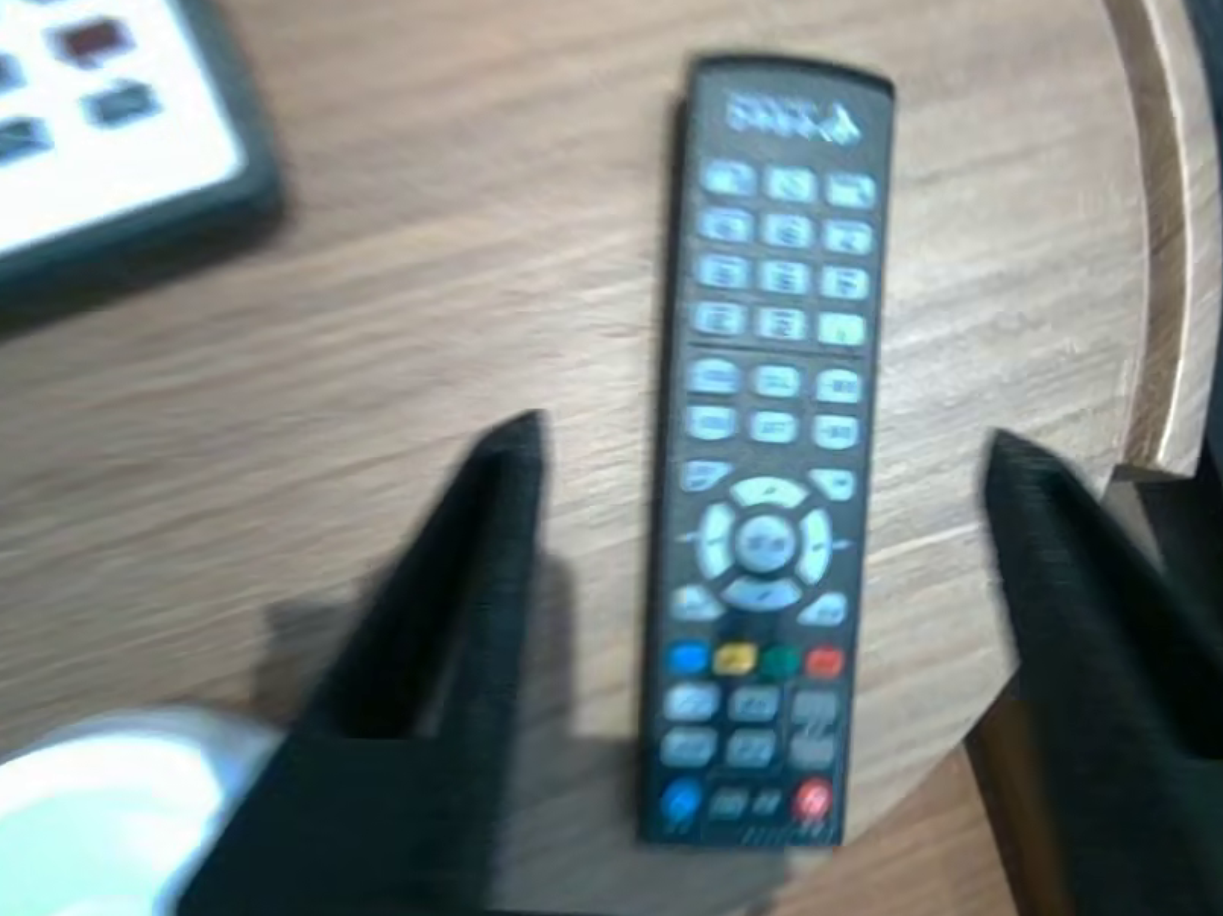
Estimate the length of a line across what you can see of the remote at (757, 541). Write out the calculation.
Physical span ≈ 20.0 cm
Endpoints: (737, 846), (790, 58)
Span in pixels = √((790 − 737)² + (846 − 58)²) = 790 px
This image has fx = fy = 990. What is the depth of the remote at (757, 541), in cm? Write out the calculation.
Distance from the camera = focal length × physical span / span in pixels = 990 × 20.0 / 790 = 25.1 cm
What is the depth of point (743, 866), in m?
0.265
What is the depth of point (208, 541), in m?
0.249
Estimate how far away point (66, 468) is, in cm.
24.5
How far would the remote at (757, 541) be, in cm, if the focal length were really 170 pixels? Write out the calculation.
Distance from the camera = focal length × physical span / span in pixels = 170 × 20.0 / 790 = 4.3 cm
